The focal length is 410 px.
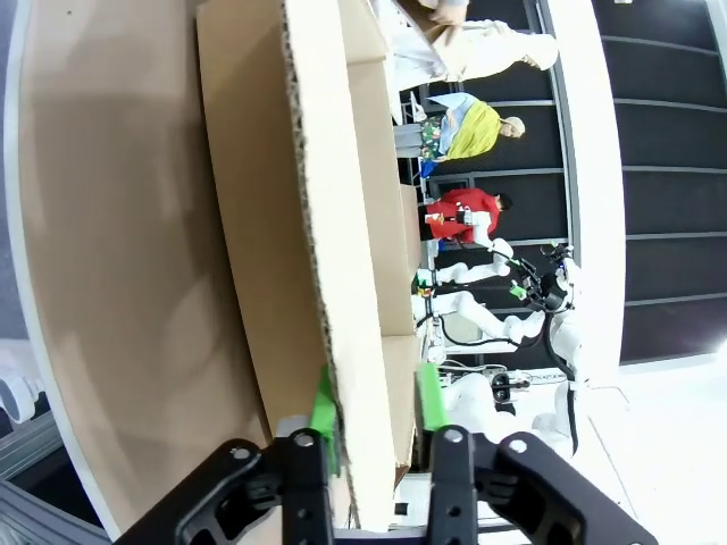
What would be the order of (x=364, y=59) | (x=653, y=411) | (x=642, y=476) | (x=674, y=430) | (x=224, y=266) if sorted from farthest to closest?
(x=653, y=411), (x=674, y=430), (x=642, y=476), (x=364, y=59), (x=224, y=266)

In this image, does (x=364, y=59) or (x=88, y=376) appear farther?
(x=364, y=59)

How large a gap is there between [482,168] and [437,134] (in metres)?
1.807

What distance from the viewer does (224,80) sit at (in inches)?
8.89

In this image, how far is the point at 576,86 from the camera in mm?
4029

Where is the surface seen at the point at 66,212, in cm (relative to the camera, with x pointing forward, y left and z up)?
(14.5, 12.9, 2.9)

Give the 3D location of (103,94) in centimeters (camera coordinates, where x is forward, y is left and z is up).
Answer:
(16.1, 12.9, 9.1)

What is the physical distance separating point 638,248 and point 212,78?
5.349m

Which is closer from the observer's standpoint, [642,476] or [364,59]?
[364,59]

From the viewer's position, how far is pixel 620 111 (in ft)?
12.938

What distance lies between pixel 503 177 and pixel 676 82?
2.722m

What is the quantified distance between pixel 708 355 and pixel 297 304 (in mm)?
6395

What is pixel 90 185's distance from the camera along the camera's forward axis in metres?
0.159

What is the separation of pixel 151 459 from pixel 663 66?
19.049 ft

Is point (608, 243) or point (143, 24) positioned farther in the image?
point (608, 243)

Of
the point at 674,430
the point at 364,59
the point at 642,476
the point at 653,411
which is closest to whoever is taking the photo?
the point at 364,59

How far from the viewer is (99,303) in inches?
6.43

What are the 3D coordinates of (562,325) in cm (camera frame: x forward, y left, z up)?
(101.6, -53.7, -12.5)

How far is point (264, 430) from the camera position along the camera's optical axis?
0.291 m

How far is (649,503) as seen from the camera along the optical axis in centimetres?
247.0

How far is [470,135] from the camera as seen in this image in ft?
10.478

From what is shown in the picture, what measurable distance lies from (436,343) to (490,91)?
3.140m

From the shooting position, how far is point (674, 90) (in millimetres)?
3646
